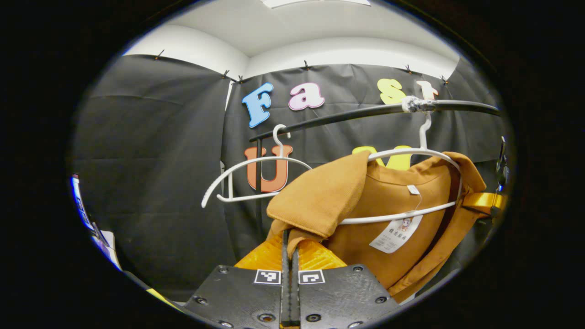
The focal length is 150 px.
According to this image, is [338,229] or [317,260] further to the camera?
[338,229]

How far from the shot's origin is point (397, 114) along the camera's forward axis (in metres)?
0.62

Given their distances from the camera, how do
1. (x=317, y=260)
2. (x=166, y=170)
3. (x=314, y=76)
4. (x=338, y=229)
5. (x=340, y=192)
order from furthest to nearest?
(x=314, y=76)
(x=166, y=170)
(x=338, y=229)
(x=340, y=192)
(x=317, y=260)

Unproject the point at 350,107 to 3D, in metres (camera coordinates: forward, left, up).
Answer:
(0.707, -0.328, 0.383)

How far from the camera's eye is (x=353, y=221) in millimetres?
153

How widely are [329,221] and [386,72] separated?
1.15 metres

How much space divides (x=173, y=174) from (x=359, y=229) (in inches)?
33.36

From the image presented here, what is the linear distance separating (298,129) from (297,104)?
595 mm

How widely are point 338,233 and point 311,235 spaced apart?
0.06 meters

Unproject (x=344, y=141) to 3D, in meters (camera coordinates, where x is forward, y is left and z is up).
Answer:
(0.701, -0.269, 0.148)

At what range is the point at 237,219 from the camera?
2.752ft

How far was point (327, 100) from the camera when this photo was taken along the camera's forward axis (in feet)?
2.46

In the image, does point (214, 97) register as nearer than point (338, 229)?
No

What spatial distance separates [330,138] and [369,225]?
0.64 metres

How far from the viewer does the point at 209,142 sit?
798 mm

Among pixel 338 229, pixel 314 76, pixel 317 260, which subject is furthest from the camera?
pixel 314 76

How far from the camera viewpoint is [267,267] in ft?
0.25

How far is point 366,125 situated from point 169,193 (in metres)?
1.12

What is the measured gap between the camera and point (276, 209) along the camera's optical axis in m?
0.13

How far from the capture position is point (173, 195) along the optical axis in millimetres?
578

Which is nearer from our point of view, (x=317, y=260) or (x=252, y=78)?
(x=317, y=260)

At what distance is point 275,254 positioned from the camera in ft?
0.31

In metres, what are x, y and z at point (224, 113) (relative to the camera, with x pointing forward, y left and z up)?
(0.892, 0.482, 0.438)
